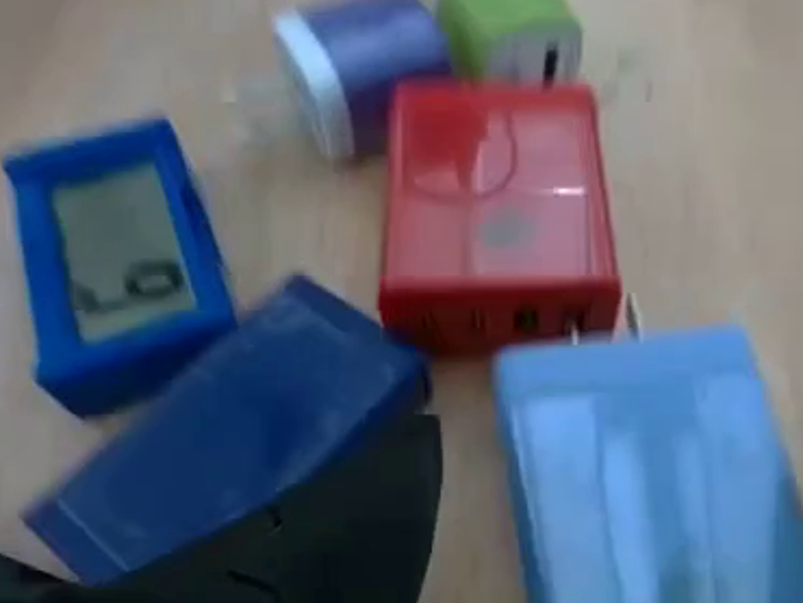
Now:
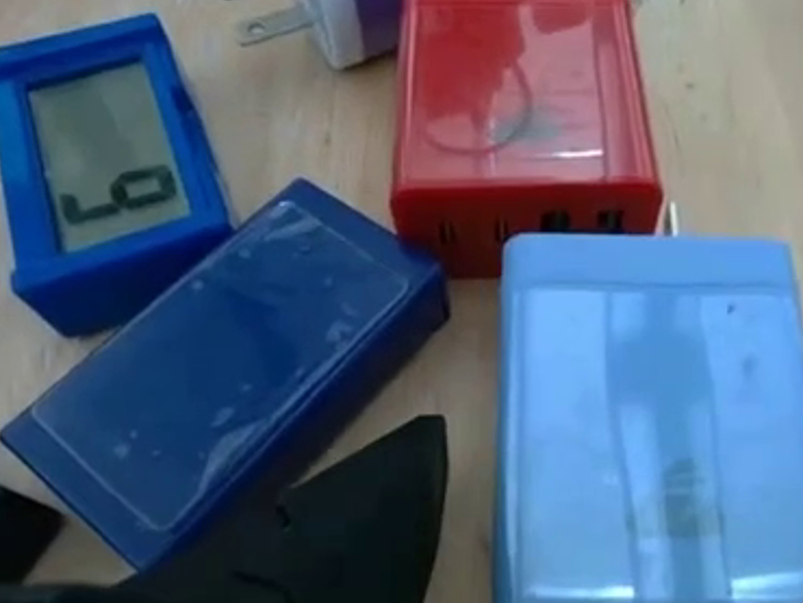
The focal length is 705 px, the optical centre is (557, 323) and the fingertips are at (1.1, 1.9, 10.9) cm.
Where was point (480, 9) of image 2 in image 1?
[461, 119]
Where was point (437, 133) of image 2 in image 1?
[421, 235]
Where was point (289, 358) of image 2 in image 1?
[289, 443]
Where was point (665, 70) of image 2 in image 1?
[630, 163]
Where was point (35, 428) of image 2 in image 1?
[58, 513]
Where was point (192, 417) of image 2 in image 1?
[200, 500]
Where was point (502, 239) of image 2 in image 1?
[487, 339]
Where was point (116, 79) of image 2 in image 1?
[129, 179]
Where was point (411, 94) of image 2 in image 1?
[398, 198]
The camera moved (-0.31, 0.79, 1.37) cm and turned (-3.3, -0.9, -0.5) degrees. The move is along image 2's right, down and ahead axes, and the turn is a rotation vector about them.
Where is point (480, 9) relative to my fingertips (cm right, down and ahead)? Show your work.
In image 1: (461, 119)
Lens distortion: small
Corrected for the turn = (461, 119) rotated by (3.3, 0.9, 0.5) degrees = (473, 74)
Parallax in y = 74 - 9 = 65 px
Pixels from centre = 74 - 323 = -249 px
Depth = (focal length * move down - pixels from centre * move ahead) / parallax = (705 * 0.79 - (-249) * 1.37) / 65 = (556.95 - (-341.13)) / 65 = 898.08 / 65 = 13.8 cm
Right of the camera = (x - centre x) * depth / focal length = (480 - 557) * 13.8 / 705 = -1.5 cm
Down from the camera = (y - centre y) * depth / focal length = (9 - 323) * 13.8 / 705 = -6.1 cm
Offset = (right, down, depth) - fingertips = (-1.5, -6.1, 13.8) - (1.1, 1.9, 10.9) = (-2.6, -8.0, 2.9) cm
Would closing now pinch that exact spot? no
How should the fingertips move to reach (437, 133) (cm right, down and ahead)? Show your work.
In image 1: (421, 235)
Lens distortion: small
Corrected for the turn = (421, 235) rotated by (3.3, 0.9, 0.5) degrees = (432, 193)
Parallax in y = 193 - 133 = 60 px
Pixels from centre = 193 - 323 = -130 px
Depth = (focal length * move down - pixels from centre * move ahead) / parallax = (705 * 0.79 - (-130) * 1.37) / 60 = (556.95 - (-178.1)) / 60 = 735.05 / 60 = 12.3 cm
Right of the camera = (x - centre x) * depth / focal length = (437 - 557) * 12.3 / 705 = -2.1 cm
Down from the camera = (y - centre y) * depth / focal length = (133 - 323) * 12.3 / 705 = -3.3 cm
Offset = (right, down, depth) - fingertips = (-2.1, -3.3, 12.3) - (1.1, 1.9, 10.9) = (-3.2, -5.2, 1.4) cm
Would closing now pinch that exact spot? no
